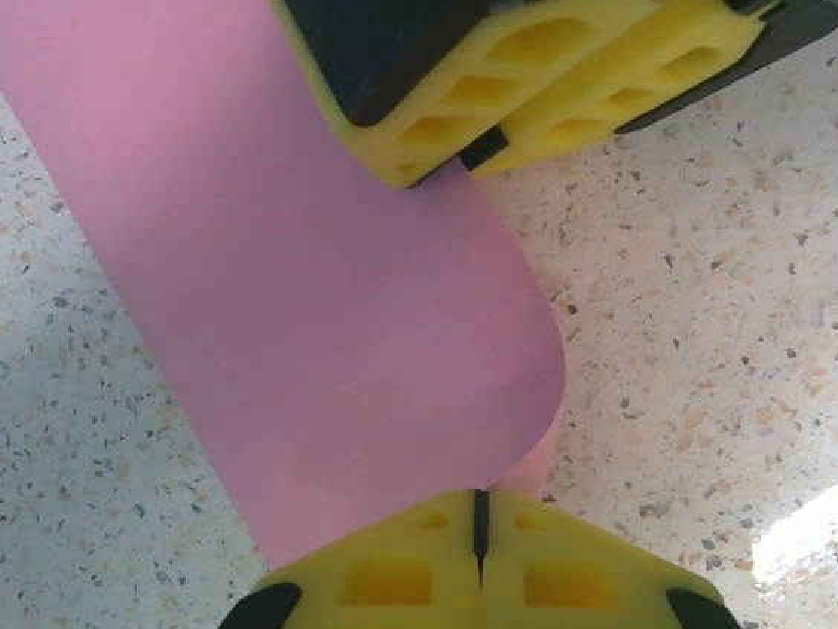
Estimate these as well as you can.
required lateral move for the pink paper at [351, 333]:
left
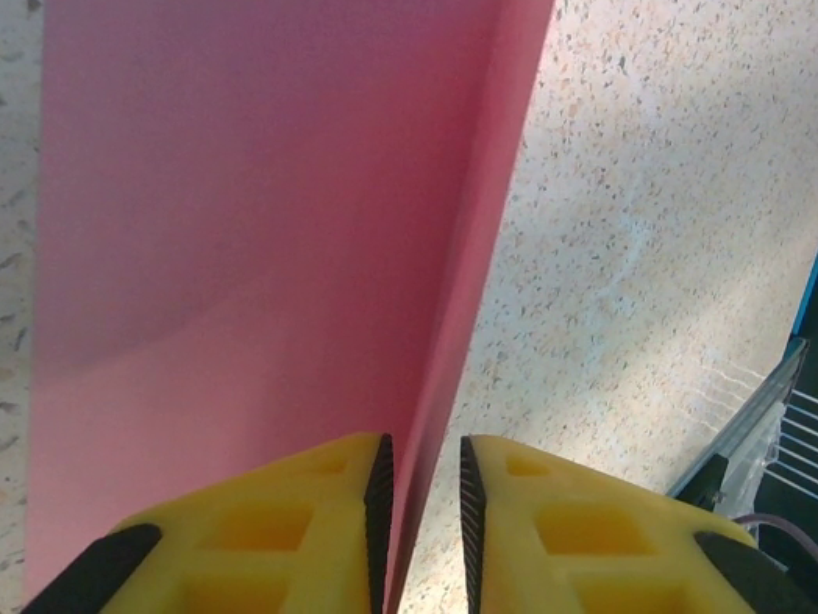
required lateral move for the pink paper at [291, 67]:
left
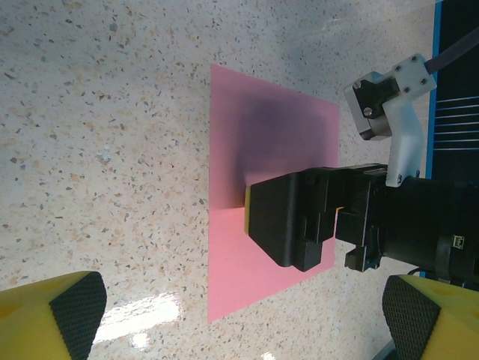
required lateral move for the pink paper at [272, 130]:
right
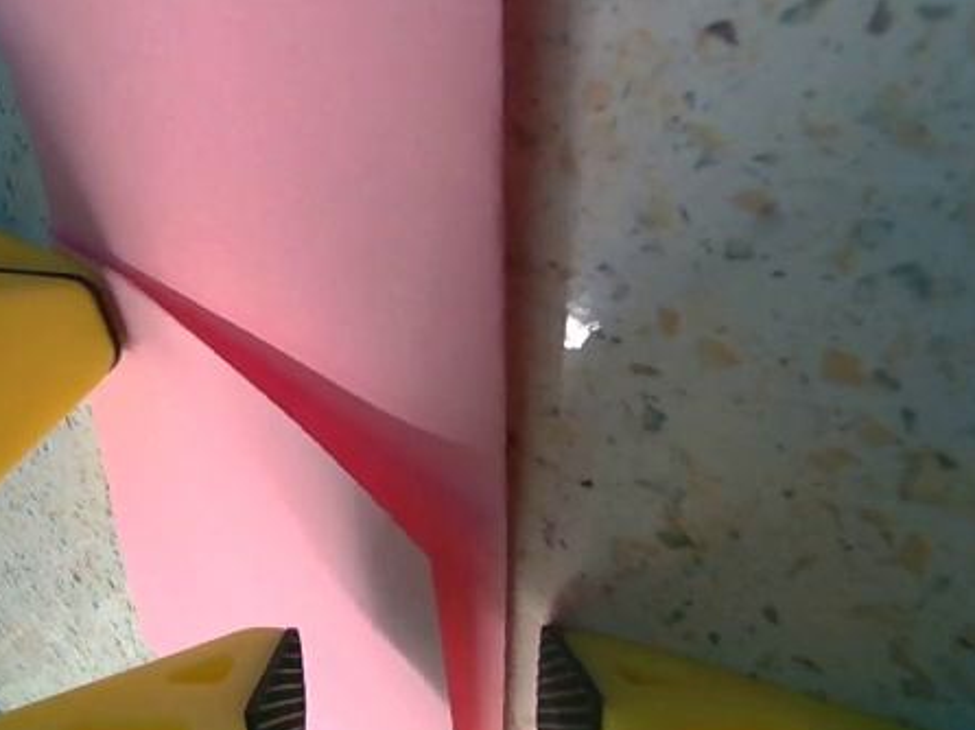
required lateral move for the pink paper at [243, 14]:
left
